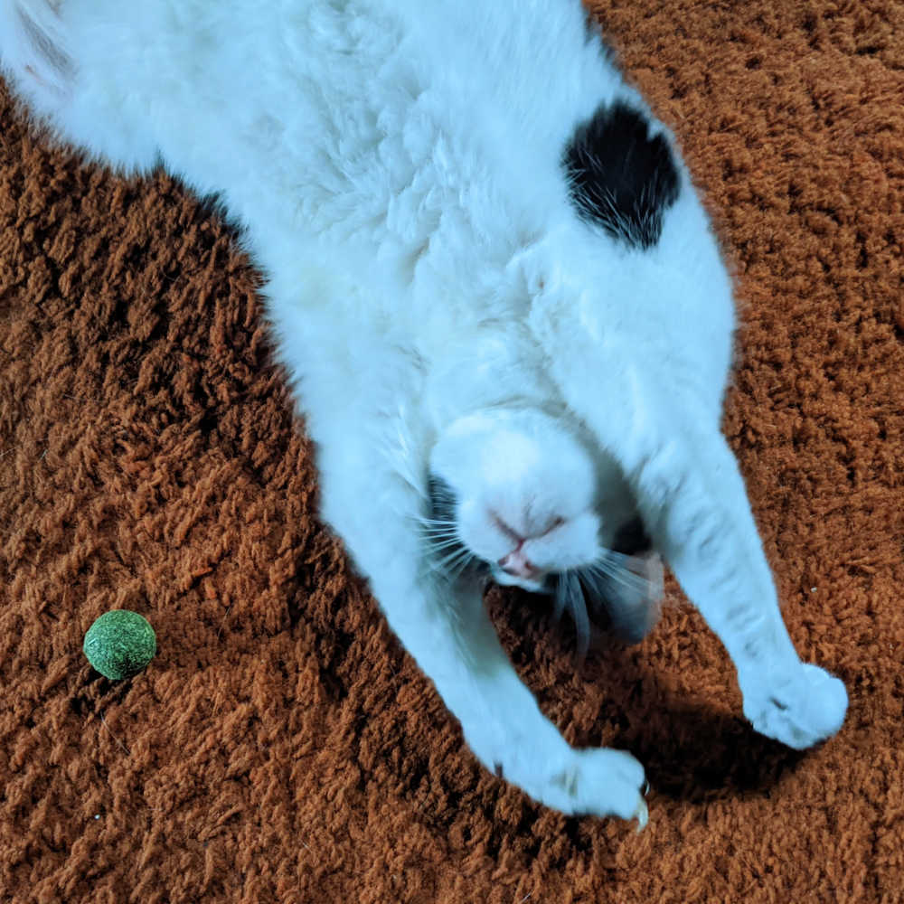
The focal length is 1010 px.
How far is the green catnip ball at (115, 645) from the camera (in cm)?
39.2
